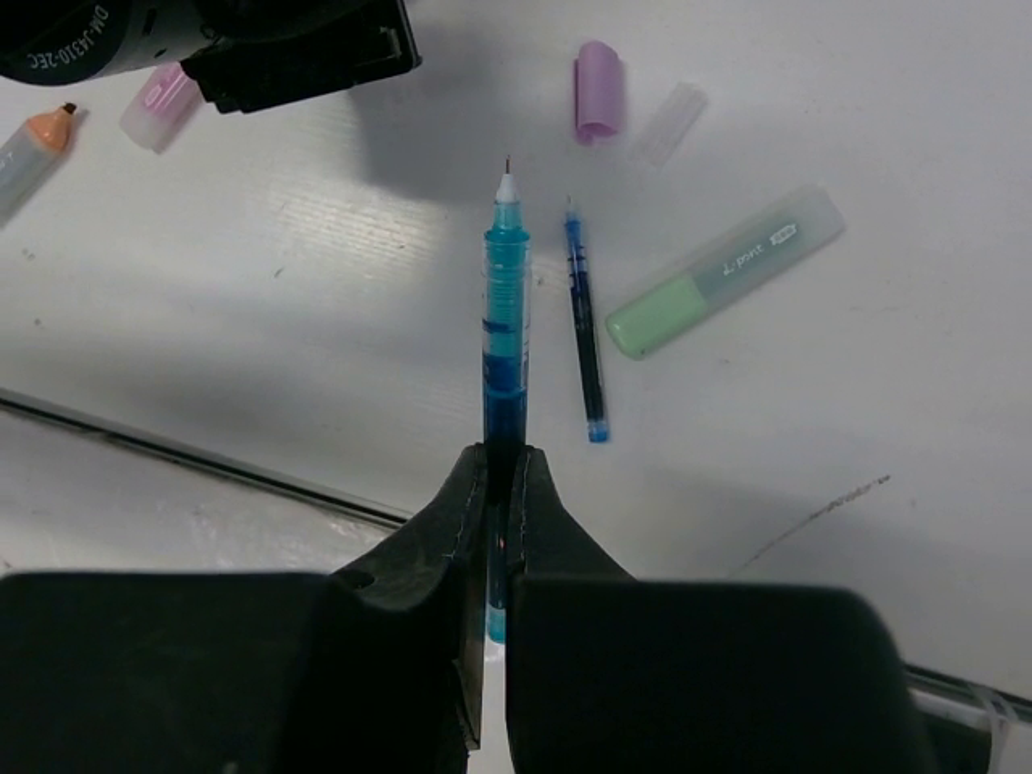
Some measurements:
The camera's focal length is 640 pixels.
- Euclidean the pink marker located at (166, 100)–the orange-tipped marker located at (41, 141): 8.2 cm
